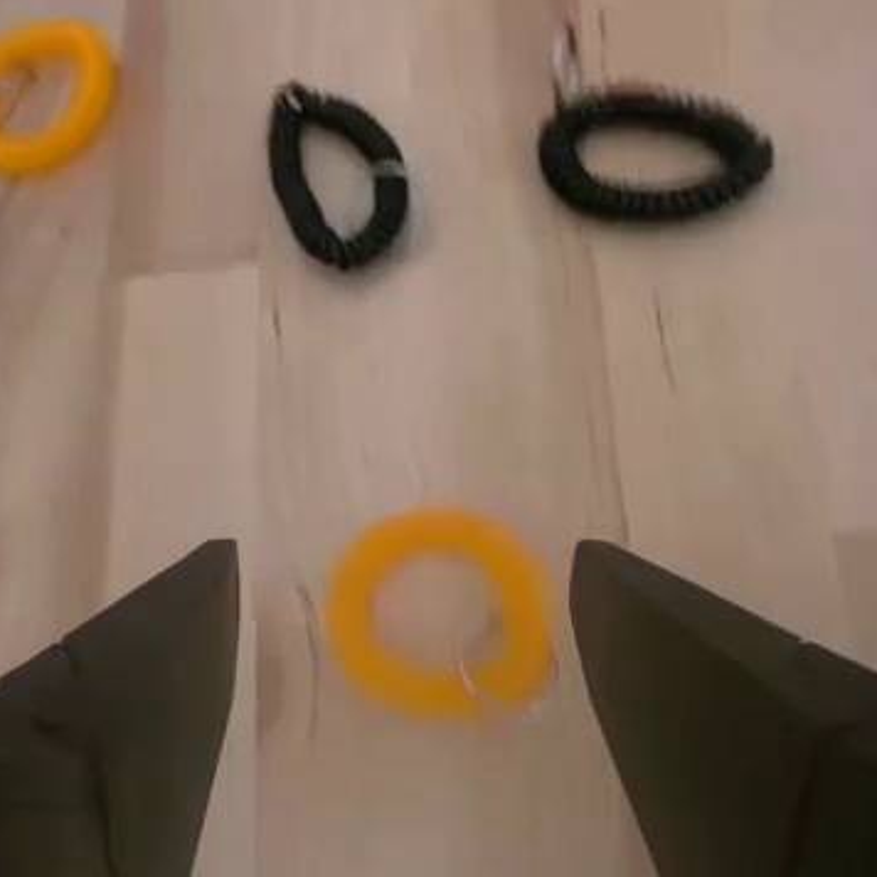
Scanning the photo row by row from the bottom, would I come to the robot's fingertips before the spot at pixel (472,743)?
No.
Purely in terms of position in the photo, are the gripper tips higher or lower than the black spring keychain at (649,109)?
In the photo, the gripper tips appear lower than the black spring keychain at (649,109).
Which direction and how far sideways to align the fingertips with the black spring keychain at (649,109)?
Close to 74 millimetres to the right.
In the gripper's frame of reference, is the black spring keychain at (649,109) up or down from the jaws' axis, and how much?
The black spring keychain at (649,109) is 63 millimetres up.
